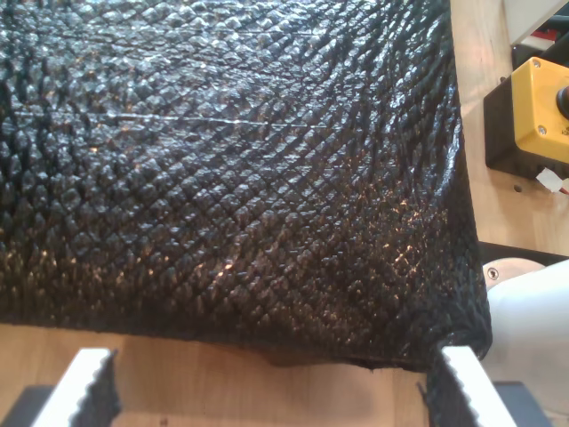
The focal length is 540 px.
Query: Tell me how far into the scene the point at x=88, y=71 sits, measured from the camera. Use centimetres. Just the number.
Result: 26.1
Query: So how far away from us is the wooden bench @ x=221, y=374 in this picture (centimetres)? Just the number.
Result: 32.1
Query: Looking at this photo, what's the depth of the point at x=170, y=395 (centimetres)? Just the number.
Result: 30.9
Query: Compute the depth of the point at x=178, y=413 in camera coordinates. Use centimetres. Just the number.
Result: 30.7
